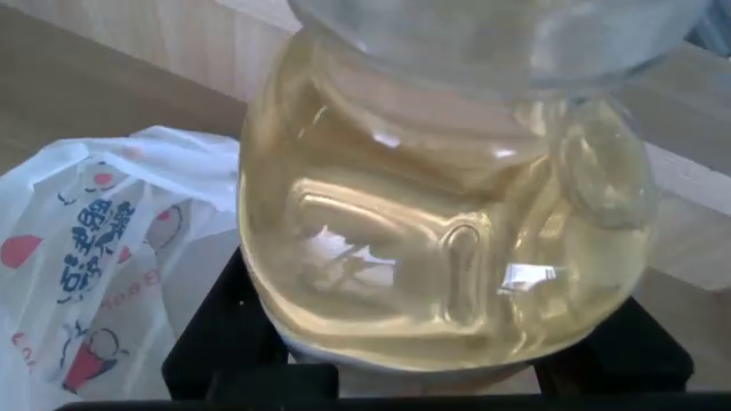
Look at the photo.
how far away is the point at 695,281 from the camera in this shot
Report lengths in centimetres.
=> 54.0
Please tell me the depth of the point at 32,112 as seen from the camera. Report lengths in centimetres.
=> 43.5
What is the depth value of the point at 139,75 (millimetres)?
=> 500
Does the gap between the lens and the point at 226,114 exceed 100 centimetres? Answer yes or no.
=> no
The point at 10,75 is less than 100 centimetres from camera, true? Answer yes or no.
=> yes
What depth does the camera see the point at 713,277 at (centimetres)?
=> 52.7
